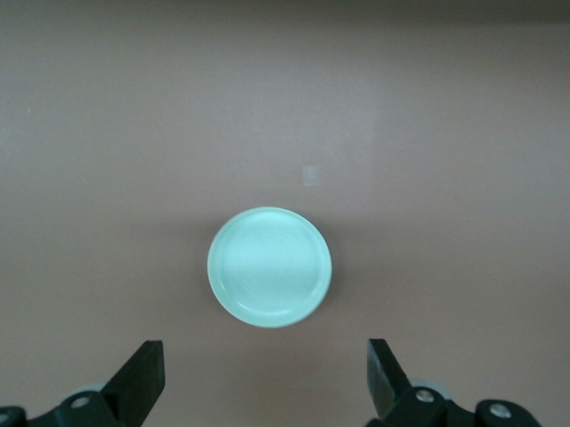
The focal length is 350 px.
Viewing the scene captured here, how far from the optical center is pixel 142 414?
0.129 meters

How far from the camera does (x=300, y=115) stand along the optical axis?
503mm

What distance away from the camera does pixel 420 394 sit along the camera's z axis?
0.105 m

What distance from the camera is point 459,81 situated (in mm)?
494

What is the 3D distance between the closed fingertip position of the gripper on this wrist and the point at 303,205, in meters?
0.368

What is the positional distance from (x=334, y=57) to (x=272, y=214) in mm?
244

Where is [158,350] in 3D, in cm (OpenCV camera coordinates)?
(-5.4, 5.6, 14.4)

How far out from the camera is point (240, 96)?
1.639 feet

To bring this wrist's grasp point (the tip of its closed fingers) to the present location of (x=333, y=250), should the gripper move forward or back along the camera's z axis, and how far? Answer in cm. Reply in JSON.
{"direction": "forward", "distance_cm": 36.7}

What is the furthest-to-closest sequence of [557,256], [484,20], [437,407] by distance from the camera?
[557,256] → [484,20] → [437,407]

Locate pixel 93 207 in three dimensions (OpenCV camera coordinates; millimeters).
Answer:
(-298, -15, 525)

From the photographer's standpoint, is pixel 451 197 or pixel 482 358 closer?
pixel 451 197

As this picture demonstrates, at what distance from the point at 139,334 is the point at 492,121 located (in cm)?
63.2

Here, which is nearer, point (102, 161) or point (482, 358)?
point (102, 161)

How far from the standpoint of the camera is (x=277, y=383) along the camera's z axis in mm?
561

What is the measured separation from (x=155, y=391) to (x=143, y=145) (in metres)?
0.440

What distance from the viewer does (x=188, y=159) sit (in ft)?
1.685

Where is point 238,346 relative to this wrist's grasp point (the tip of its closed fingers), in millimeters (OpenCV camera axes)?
(-69, 146, 389)

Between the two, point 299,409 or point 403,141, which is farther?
point 299,409

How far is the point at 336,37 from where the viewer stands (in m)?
0.487

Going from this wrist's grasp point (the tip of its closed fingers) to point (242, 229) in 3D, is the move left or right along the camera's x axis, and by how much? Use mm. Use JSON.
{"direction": "left", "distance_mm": 58}

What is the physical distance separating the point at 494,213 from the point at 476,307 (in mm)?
149

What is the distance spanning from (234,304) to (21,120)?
419 millimetres

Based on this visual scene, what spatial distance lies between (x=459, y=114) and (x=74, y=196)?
23.15 inches

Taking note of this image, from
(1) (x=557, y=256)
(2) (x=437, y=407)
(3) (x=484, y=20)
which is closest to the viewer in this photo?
(2) (x=437, y=407)

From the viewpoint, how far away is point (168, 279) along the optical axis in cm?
54.0

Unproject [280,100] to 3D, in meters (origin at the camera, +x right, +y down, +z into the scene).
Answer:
(-0.010, -0.169, 0.500)
